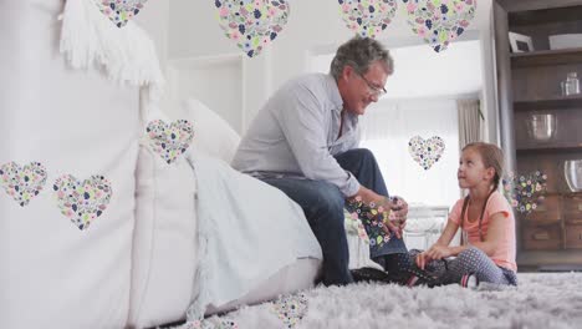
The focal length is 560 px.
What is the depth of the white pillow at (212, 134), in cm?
174.4
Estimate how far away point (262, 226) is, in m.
1.039
